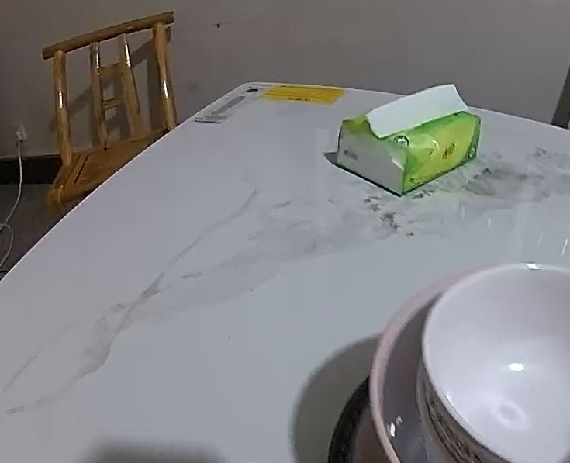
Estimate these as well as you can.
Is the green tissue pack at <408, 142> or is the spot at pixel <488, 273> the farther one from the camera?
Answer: The green tissue pack at <408, 142>
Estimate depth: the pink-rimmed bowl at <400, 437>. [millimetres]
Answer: 160 millimeters
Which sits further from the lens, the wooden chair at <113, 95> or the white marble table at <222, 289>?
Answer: The wooden chair
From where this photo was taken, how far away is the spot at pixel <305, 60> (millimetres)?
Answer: 1310 millimeters
